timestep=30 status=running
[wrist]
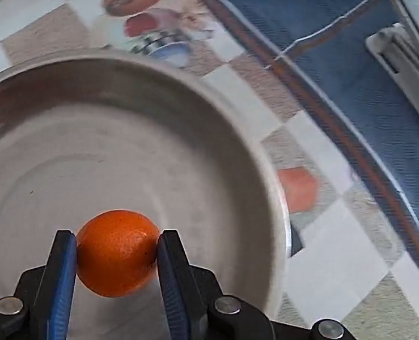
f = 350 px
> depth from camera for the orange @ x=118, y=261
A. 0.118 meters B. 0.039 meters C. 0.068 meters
A.
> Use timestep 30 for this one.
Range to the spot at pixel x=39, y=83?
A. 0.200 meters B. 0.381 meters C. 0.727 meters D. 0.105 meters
A.
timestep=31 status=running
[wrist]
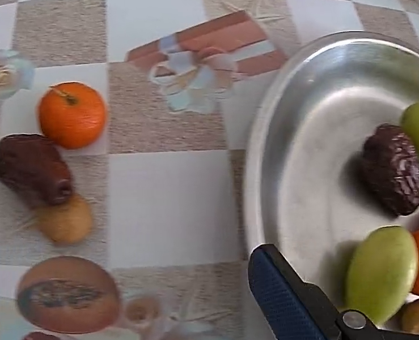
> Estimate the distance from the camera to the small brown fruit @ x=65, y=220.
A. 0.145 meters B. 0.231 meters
A.
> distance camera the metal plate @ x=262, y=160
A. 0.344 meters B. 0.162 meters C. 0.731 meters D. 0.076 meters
B.
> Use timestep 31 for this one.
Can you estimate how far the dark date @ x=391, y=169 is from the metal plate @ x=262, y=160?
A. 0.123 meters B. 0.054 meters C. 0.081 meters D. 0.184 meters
C.
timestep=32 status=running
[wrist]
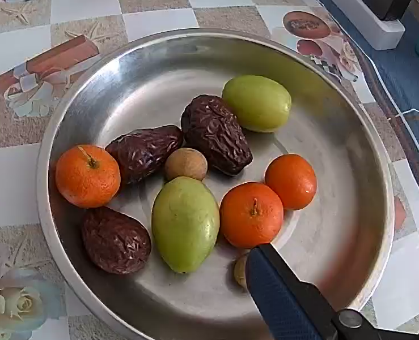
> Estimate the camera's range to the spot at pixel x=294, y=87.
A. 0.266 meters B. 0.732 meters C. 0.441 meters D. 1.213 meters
A.
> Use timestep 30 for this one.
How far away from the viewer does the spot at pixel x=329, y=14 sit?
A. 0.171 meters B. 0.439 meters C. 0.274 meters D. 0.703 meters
C.
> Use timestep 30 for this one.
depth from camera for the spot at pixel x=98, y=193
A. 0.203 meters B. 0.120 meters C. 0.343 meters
A.
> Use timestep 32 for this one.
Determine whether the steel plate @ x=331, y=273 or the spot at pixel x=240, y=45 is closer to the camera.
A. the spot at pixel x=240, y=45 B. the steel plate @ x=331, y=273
B.
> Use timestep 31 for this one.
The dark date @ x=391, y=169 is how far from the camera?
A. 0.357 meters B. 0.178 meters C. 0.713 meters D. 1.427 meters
B.
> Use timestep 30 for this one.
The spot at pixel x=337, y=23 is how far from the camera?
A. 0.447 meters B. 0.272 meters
B.
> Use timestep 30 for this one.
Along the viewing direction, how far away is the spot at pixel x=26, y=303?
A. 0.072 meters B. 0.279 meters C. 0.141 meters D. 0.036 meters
A.
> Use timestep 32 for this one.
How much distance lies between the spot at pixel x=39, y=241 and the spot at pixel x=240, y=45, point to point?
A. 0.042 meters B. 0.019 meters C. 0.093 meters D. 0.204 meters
D.
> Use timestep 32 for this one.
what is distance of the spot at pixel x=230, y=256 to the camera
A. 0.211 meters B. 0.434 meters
A.
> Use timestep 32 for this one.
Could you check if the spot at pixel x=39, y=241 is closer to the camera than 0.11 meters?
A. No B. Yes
A.
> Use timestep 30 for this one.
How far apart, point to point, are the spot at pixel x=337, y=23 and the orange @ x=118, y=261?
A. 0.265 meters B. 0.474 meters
A.
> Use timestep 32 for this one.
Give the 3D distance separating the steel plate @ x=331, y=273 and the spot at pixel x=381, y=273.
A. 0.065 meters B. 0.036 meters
B.
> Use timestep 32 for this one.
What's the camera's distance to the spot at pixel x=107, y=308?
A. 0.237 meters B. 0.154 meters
B.
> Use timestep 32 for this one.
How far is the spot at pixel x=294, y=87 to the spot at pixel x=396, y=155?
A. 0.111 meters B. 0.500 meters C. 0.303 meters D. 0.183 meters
A.
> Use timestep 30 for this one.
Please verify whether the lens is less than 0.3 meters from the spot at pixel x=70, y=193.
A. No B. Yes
B.
